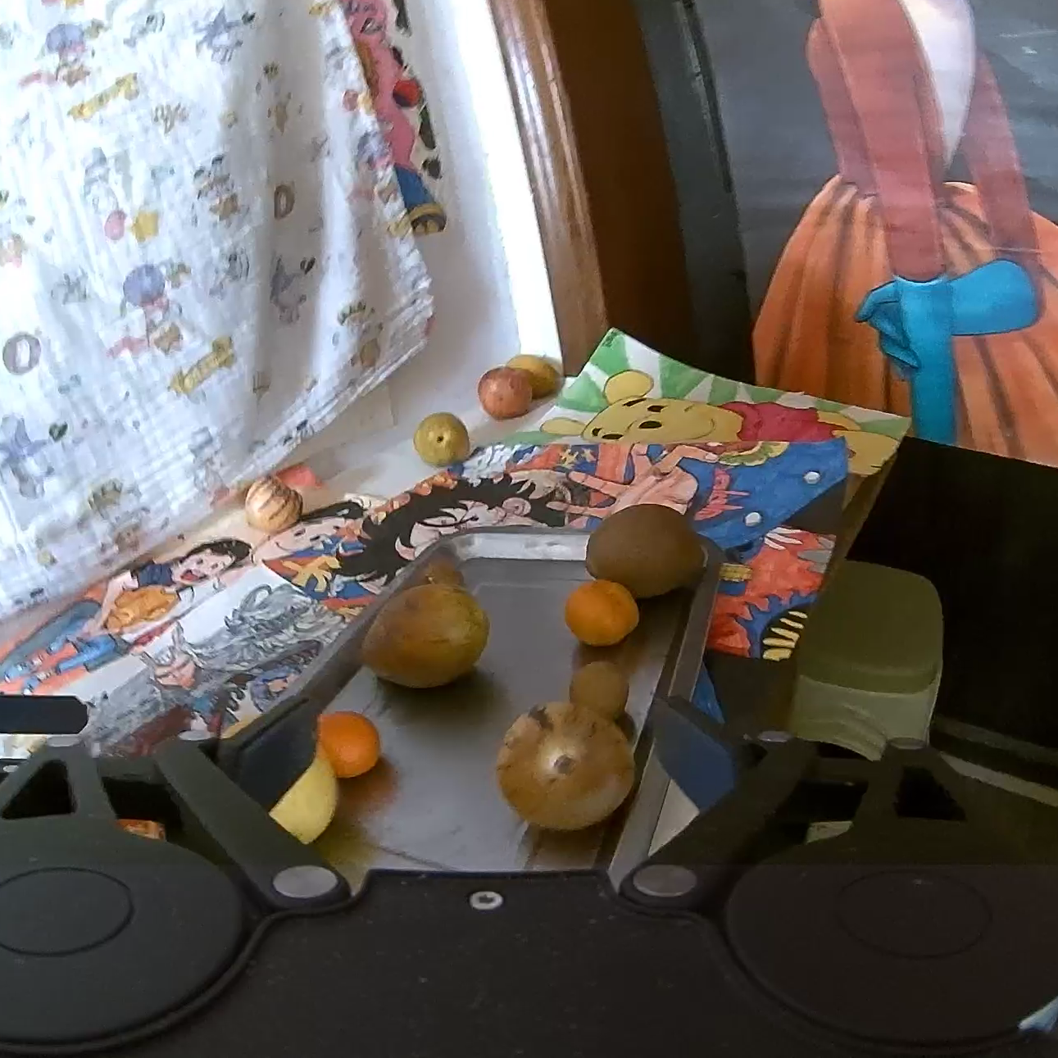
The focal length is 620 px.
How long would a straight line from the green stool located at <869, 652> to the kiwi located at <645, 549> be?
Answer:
46.2 centimeters
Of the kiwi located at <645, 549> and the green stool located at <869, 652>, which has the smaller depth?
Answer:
the kiwi
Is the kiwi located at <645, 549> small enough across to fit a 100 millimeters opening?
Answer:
yes
